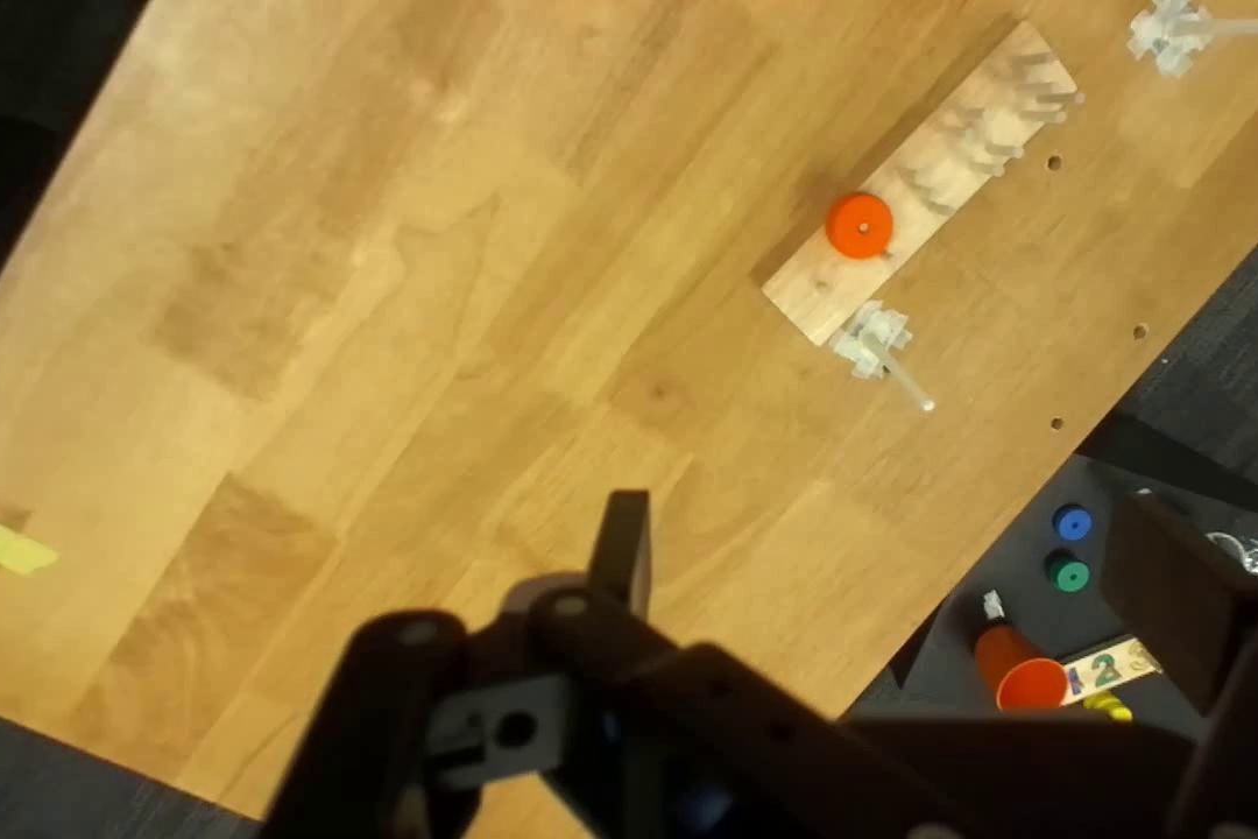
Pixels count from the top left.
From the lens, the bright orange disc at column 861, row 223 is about 49 cm away.
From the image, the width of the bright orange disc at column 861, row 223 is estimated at 4 cm.
